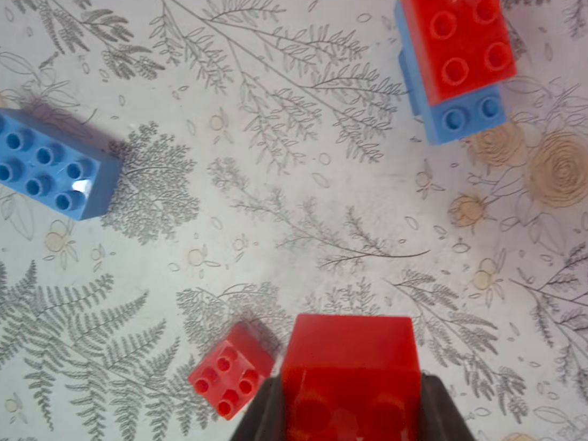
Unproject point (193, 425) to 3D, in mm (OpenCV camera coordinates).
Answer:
(-57, 112, 233)

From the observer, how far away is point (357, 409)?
0.08 m

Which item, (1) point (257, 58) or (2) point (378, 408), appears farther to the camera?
(1) point (257, 58)

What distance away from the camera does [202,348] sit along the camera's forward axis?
0.22 meters

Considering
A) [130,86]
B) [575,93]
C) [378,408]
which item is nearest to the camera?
[378,408]

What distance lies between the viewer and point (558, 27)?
0.536ft

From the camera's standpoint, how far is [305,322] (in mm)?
100

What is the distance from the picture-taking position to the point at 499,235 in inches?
7.30

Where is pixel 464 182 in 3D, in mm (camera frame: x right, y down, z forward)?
(94, -19, 184)

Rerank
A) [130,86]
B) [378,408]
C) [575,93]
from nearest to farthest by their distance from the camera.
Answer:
[378,408], [575,93], [130,86]

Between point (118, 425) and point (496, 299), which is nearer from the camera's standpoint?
point (496, 299)

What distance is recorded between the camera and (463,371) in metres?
0.20

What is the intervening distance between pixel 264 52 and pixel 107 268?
0.14 m

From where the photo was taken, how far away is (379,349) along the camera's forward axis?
0.09 meters

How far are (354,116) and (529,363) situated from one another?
0.541 feet

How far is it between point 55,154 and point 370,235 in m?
0.16

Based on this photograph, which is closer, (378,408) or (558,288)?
(378,408)

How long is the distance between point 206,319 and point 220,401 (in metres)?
0.04

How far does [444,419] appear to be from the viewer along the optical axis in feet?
0.24

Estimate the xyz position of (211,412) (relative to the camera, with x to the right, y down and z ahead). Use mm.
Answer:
(-46, 105, 230)

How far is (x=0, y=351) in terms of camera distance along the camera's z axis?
0.802ft

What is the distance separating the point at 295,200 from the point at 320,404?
5.08 inches

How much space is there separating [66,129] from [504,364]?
27.4 centimetres
